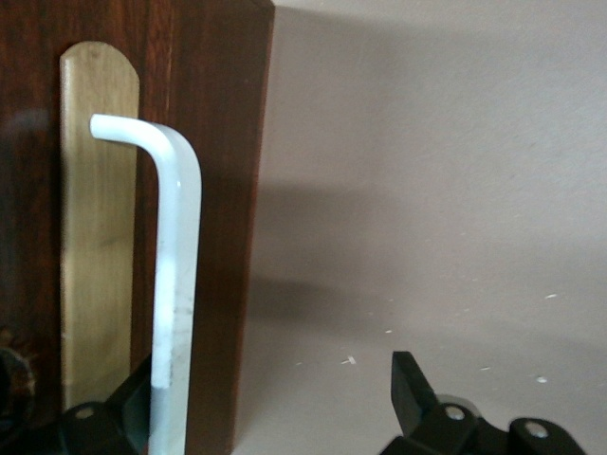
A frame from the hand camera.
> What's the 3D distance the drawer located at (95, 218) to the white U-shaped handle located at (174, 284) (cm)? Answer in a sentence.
I get 3.6 cm.
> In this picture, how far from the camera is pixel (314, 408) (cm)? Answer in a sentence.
It's 27.7 cm away.
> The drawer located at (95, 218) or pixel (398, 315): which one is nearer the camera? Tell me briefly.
Going with the drawer located at (95, 218).
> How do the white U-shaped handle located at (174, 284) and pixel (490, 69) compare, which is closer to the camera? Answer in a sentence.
It looks like the white U-shaped handle located at (174, 284) is nearer.
